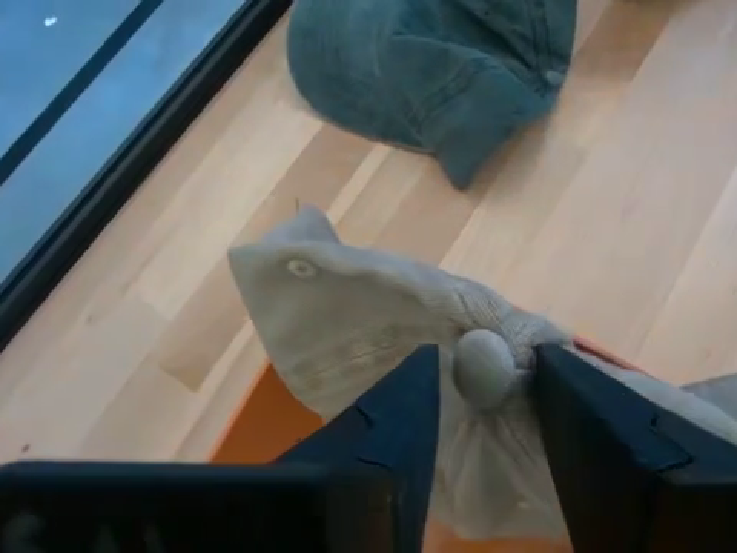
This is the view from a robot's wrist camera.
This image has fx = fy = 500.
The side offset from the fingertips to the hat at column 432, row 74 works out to 8 mm to the left.
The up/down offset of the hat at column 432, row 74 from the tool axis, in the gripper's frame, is 72 mm up.
